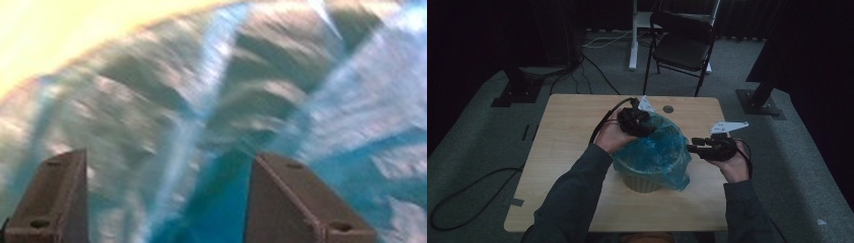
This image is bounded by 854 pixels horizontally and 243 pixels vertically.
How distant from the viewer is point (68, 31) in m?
0.41

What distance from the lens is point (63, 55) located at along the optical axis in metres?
0.40

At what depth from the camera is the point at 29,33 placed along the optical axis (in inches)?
16.28

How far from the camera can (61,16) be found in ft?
1.40
